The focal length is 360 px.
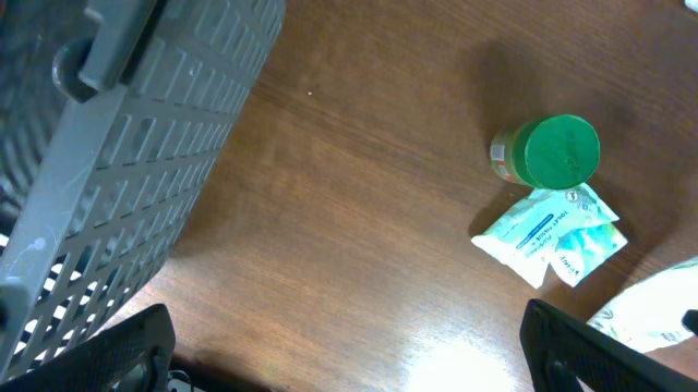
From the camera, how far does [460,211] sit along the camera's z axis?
39.6cm

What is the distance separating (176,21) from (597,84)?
0.410m

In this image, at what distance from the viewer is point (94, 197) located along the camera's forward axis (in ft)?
0.553

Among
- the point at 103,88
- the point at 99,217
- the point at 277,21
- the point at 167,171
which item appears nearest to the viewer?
the point at 103,88

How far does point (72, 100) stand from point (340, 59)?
28.3 cm

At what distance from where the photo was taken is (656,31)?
14.57 inches

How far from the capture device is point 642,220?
395mm

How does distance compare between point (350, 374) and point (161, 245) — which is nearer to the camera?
point (161, 245)

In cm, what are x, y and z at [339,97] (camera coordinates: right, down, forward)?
(-1.2, -10.7, 38.1)

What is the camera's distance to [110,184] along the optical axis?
0.581ft

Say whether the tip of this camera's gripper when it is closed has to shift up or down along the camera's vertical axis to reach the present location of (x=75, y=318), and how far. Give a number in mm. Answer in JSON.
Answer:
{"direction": "down", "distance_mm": 45}

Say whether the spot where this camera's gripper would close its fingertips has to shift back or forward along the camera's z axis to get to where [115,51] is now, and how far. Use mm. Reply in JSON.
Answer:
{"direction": "forward", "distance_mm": 32}

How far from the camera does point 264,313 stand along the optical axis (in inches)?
16.23

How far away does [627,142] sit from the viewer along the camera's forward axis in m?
0.385

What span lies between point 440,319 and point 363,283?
0.100 meters

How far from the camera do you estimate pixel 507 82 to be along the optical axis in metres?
0.378

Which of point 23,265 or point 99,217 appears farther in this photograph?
point 99,217

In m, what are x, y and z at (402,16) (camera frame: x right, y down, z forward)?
(0.055, -0.190, 0.370)

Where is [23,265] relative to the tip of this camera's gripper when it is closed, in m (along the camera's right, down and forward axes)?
(-0.144, -0.003, 0.060)

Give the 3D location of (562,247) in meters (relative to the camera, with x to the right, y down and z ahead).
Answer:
(0.223, 0.054, 0.370)

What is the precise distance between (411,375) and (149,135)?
1.260 feet

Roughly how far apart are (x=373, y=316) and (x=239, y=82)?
0.289 meters

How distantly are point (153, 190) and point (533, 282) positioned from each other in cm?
37.5

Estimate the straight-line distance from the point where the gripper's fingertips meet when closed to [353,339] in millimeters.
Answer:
348

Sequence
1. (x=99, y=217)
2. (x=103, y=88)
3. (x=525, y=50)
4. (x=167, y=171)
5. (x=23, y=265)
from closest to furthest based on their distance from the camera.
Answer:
(x=103, y=88) < (x=23, y=265) < (x=99, y=217) < (x=167, y=171) < (x=525, y=50)

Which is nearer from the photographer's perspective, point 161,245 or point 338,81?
point 161,245

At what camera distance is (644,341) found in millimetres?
379
